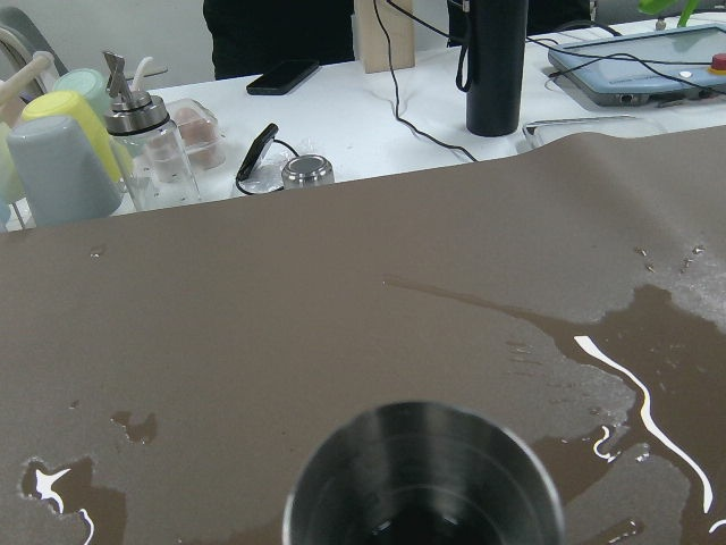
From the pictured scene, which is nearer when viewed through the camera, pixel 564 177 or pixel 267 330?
pixel 267 330

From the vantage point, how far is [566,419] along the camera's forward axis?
0.23 meters

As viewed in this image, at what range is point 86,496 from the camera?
22.8cm

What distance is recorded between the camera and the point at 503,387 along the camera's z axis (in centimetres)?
25.2

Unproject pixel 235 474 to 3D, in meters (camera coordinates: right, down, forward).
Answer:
(-0.056, 0.086, 0.230)

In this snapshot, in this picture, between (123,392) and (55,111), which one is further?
(55,111)

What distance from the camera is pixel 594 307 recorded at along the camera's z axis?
0.29 metres

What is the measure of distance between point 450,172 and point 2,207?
39.7 centimetres

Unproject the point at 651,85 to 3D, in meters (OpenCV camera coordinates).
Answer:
(0.394, -0.260, 0.720)

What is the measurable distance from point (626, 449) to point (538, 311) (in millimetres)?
89

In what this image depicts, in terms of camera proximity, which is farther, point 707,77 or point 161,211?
point 707,77

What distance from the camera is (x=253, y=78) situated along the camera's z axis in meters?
1.00

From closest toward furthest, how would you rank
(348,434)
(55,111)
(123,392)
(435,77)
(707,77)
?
(348,434), (123,392), (55,111), (707,77), (435,77)

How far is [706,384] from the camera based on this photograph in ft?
0.80

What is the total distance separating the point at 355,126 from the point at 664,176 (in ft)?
1.58

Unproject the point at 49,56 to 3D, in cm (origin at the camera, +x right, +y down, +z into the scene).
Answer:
(-34.7, -24.3, 58.0)

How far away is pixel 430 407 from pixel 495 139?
0.58 meters

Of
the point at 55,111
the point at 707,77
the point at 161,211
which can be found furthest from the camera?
the point at 707,77

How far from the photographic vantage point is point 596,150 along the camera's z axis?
413mm

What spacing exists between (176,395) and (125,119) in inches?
10.56

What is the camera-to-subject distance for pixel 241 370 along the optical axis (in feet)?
0.91

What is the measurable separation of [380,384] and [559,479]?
0.09 meters

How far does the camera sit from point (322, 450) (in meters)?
0.18
